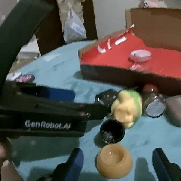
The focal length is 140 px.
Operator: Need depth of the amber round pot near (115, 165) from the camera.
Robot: Roughly 4.5 in.
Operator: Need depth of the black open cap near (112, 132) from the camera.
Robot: Roughly 5.6 in.
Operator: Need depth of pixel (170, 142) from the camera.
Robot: Roughly 5.2 in.
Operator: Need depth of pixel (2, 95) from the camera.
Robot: Roughly 3.8 in.
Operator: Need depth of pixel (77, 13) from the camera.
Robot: Roughly 51.0 in.
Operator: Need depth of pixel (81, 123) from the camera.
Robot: Roughly 4.3 in.
